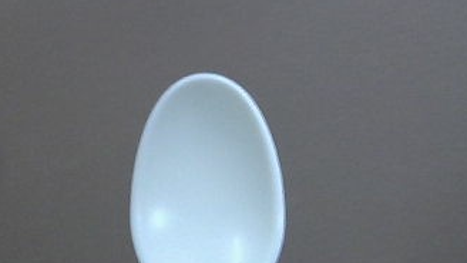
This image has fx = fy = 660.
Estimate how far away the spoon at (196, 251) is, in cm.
15.6
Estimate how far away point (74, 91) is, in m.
0.28
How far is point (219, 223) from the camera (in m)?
0.16
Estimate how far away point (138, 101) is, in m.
0.28
